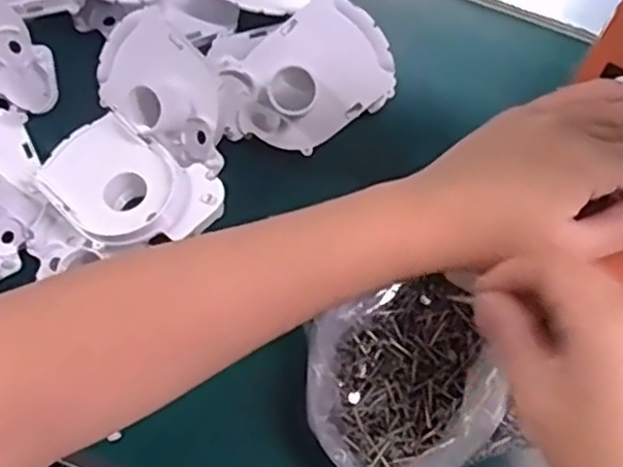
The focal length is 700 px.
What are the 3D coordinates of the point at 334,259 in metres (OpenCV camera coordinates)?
(0.010, 0.011, 0.300)

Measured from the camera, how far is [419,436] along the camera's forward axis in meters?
0.34

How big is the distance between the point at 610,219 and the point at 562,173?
0.04 meters

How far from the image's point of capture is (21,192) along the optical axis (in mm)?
393

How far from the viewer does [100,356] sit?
11.15 inches

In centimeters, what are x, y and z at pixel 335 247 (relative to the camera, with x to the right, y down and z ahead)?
(1.0, 0.6, 30.0)

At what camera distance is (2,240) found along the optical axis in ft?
1.27

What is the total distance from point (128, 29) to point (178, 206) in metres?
0.11

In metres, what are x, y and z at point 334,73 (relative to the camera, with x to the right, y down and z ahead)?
(0.012, -0.089, 0.393)

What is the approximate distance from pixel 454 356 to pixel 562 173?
0.360 feet

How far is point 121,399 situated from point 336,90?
0.20 meters

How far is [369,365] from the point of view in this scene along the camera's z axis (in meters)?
0.35

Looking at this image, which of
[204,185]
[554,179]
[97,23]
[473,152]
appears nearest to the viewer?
[554,179]

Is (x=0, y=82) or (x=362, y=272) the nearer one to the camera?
(x=362, y=272)

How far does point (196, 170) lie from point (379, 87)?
112 millimetres

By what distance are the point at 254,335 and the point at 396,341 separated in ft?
0.27

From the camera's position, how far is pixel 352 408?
34.5 cm

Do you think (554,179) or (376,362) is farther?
(376,362)

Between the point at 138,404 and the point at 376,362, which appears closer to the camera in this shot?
the point at 138,404

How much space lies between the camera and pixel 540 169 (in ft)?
0.97

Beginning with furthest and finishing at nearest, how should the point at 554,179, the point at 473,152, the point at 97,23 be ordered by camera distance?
the point at 97,23
the point at 473,152
the point at 554,179

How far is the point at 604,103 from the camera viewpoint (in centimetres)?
33.5

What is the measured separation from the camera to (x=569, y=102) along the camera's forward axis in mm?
333
